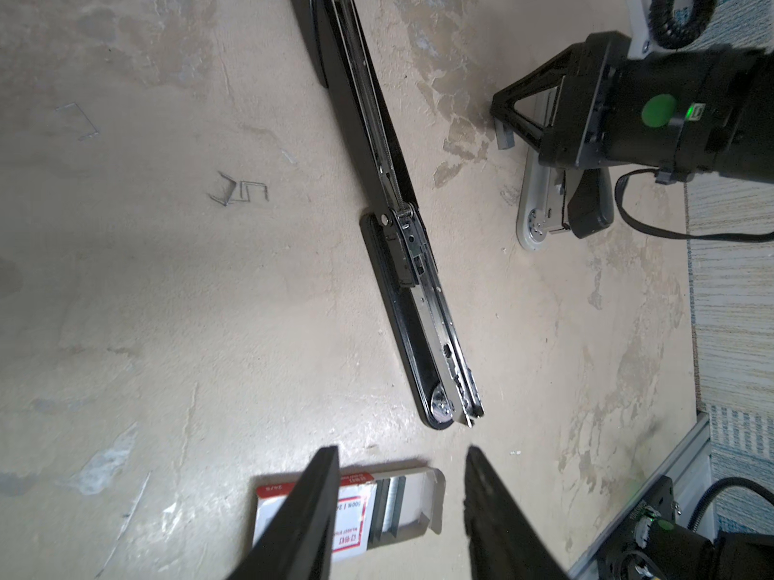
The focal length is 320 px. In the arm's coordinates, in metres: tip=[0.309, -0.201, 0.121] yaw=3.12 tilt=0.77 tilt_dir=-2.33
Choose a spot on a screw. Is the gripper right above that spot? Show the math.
Screw: at (536, 210)
Spot straight below the gripper: (291, 390)
Gap right in the picture ≈ 0.212 m
Gap up in the picture ≈ 0.125 m
Picture right, in the arm's axes = (cos(yaw), sin(yaw)) = (cos(3.12), sin(3.12)) = (-1.000, 0.022)
Picture up, in the arm's axes = (-sin(yaw), cos(yaw)) = (-0.022, -1.000)
Move = gap right × picture right + gap up × picture up = 0.212 × (-1.000, 0.022) + 0.125 × (-0.022, -1.000) = (-0.215, -0.120) m
New position = tip + move = (0.309, -0.201) + (-0.215, -0.120) = (0.094, -0.321) m
Distance to move = √((-0.215)² + (-0.120)²) = 0.246 m
Lined up (within 0.02 m)? 0.246 ≥ 0.02, so no
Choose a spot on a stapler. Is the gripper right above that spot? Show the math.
Stapler: at (408, 261)
Spot straight below the gripper: (291, 390)
Gap right in the picture ≈ 0.060 m
Gap up in the picture ≈ 0.069 m
Picture right, in the arm's axes = (cos(yaw), sin(yaw)) = (cos(3.12), sin(3.12)) = (-1.000, 0.022)
Picture up, in the arm's axes = (-sin(yaw), cos(yaw)) = (-0.022, -1.000)
Move = gap right × picture right + gap up × picture up = 0.060 × (-1.000, 0.022) + 0.069 × (-0.022, -1.000) = (-0.062, -0.068) m
New position = tip + move = (0.309, -0.201) + (-0.062, -0.068) = (0.247, -0.269) m
Distance to move = √((-0.062)² + (-0.068)²) = 0.092 m
Lined up (within 0.02 m)? 0.092 ≥ 0.02, so no
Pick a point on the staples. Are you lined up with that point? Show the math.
Staples: at (391, 504)
Spot straight below the gripper: (291, 390)
Gap right in the picture ≈ 0.063 m
Gap up in the picture ≈ -0.075 m
Picture right, in the arm's axes = (cos(yaw), sin(yaw)) = (cos(3.12), sin(3.12)) = (-1.000, 0.022)
Picture up, in the arm's axes = (-sin(yaw), cos(yaw)) = (-0.022, -1.000)
Move = gap right × picture right + gap up × picture up = 0.063 × (-1.000, 0.022) + (-0.075) × (-0.022, -1.000) = (-0.061, 0.076) m
New position = tip + move = (0.309, -0.201) + (-0.061, 0.076) = (0.248, -0.125) m
Distance to move = √((-0.061)² + 0.076²) = 0.097 m
Lined up (within 0.02 m)? 0.097 ≥ 0.02, so no
